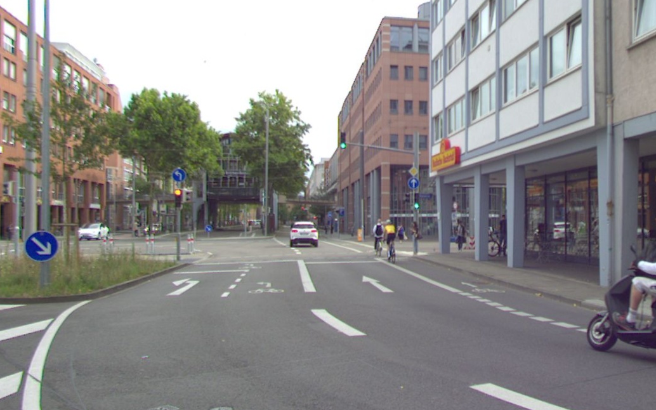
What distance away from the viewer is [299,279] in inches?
746

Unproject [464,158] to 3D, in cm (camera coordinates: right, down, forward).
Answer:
(554, -184, 2518)

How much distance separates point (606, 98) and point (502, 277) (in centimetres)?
621

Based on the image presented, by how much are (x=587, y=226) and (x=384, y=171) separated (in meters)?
33.9

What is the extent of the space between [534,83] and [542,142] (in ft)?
8.46

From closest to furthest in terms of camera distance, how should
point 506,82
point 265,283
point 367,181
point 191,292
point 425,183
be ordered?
point 191,292 → point 265,283 → point 506,82 → point 425,183 → point 367,181

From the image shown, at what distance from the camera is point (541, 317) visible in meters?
10.6

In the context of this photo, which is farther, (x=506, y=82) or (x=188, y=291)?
(x=506, y=82)

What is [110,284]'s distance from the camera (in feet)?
54.1

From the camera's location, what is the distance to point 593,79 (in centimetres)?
1407

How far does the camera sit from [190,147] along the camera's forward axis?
73.8m

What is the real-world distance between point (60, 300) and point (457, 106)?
1857 centimetres

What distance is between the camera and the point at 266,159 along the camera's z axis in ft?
253

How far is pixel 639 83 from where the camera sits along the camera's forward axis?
12746mm

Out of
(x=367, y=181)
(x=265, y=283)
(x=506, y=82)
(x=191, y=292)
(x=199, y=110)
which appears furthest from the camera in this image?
(x=199, y=110)

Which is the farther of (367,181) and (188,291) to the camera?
(367,181)

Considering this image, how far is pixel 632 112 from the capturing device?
42.8 ft

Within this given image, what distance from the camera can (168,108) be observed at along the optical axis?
70.6m

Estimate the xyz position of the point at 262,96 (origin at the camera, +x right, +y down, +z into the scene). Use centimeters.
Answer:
(-789, -1317, 8185)

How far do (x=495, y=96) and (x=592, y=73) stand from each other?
274 inches

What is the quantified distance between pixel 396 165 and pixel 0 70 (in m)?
40.2

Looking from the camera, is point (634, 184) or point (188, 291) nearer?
point (634, 184)

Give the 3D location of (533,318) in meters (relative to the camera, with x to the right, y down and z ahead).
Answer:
(3.53, 1.90, 10.49)
